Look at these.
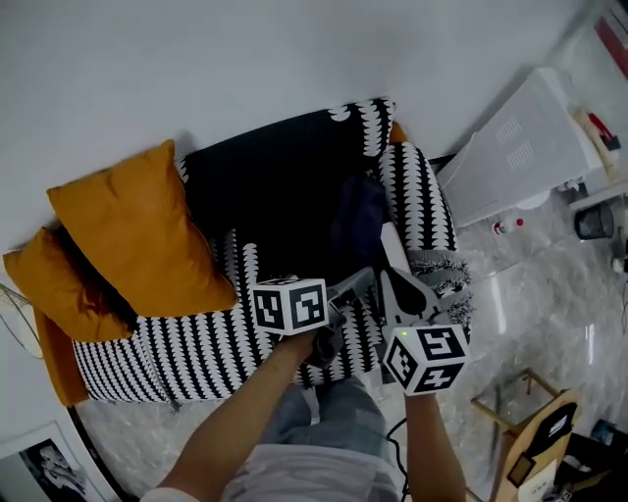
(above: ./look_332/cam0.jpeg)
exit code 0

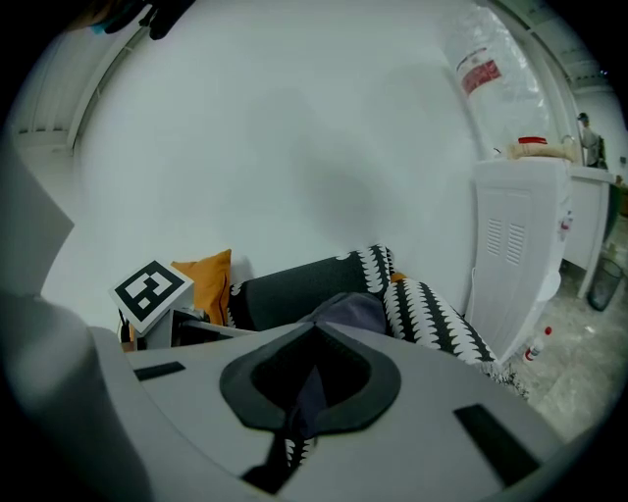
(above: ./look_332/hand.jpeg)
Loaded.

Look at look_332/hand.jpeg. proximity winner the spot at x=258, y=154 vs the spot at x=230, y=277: spot at x=258, y=154
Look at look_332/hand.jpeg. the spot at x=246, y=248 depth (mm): 493
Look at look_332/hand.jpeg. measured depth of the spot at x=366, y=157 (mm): 381
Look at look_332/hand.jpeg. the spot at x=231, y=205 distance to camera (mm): 447
